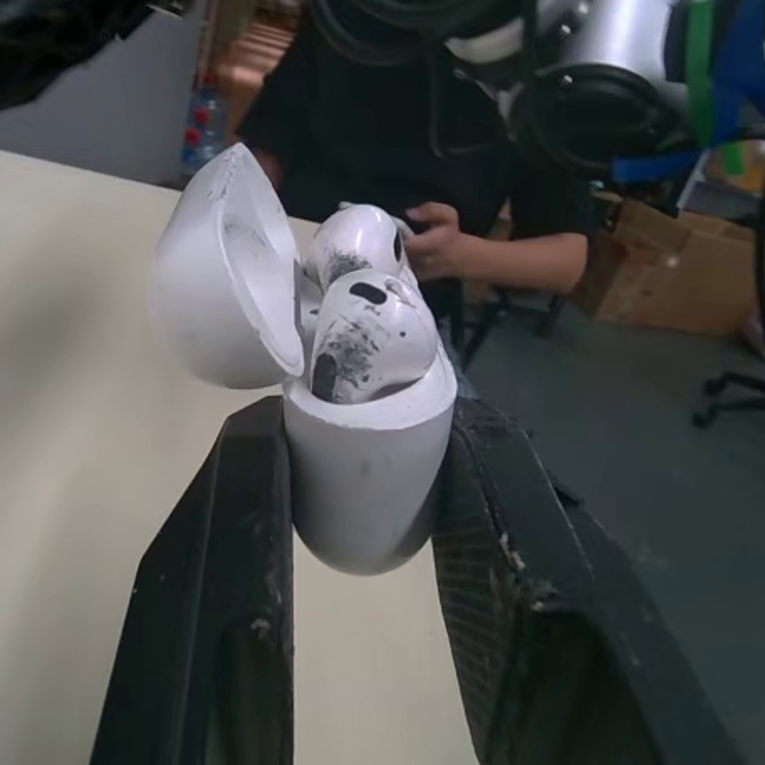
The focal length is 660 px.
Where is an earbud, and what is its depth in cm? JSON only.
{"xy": [376, 333], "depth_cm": 7.0}
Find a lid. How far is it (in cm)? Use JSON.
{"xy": [227, 257], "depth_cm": 6.7}
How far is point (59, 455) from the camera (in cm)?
24.6
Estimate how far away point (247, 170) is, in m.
0.091
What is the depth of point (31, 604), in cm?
18.9
